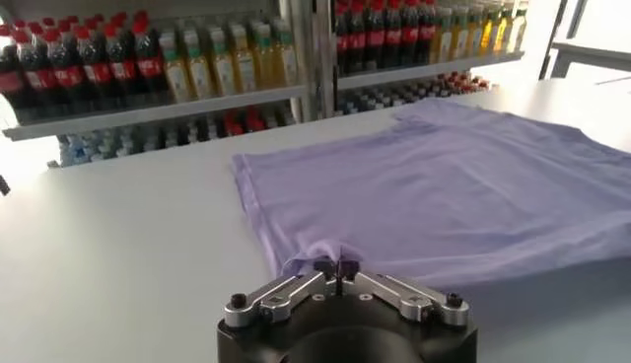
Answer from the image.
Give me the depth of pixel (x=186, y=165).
0.517 m
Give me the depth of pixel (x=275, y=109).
1.304 m
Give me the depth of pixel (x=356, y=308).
0.164 m
